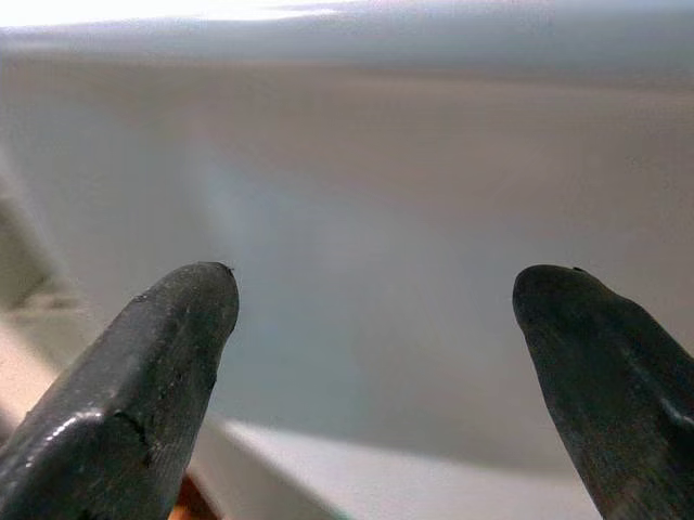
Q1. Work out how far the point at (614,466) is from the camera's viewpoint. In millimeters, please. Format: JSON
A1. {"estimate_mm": 66}

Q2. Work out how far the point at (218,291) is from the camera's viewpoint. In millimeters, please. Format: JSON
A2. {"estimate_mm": 84}

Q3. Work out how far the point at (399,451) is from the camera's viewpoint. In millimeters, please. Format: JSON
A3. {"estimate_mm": 213}

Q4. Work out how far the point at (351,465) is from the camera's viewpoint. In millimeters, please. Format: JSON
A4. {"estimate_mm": 216}

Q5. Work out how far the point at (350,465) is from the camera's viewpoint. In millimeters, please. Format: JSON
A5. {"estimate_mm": 216}

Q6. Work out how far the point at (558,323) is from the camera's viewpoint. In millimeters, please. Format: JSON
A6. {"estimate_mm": 81}

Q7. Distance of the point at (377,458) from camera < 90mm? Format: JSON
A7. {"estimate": false}

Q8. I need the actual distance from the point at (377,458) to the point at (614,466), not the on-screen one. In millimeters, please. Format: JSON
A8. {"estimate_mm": 165}

